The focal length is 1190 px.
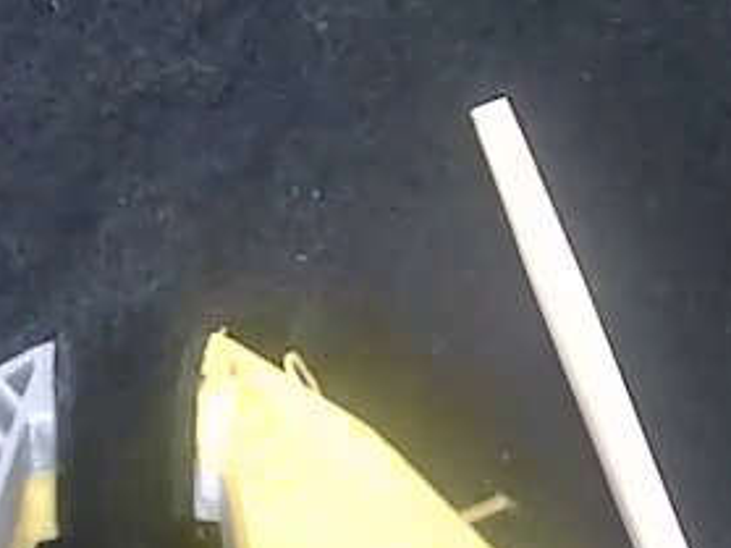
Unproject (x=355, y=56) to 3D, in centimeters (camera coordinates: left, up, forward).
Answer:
(0.1, 2.6, 14.2)

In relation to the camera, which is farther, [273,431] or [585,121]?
[585,121]

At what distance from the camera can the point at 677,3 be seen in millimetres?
154

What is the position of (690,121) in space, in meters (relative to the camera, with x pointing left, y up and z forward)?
(-0.040, 0.019, 0.155)

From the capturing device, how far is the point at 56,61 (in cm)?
13.1

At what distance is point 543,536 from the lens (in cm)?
15.0

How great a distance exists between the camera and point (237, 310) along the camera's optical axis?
13.8 centimetres

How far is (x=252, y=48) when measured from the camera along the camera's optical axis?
0.453 ft

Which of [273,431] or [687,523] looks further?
[687,523]

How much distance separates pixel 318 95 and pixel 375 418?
0.127 ft

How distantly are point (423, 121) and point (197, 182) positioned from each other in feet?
0.09

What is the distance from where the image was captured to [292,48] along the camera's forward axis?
0.14 metres

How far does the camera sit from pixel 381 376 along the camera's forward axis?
0.14 metres

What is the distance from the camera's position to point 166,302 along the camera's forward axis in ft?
0.45

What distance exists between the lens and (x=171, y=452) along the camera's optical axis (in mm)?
136

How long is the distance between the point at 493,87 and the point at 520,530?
0.05 metres

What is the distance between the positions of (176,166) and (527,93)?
0.04 metres

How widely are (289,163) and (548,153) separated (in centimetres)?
3.2

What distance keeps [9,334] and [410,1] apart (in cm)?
6.2

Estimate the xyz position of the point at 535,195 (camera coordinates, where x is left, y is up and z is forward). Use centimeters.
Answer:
(-2.0, 1.0, 14.9)

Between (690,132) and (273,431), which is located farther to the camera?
(690,132)
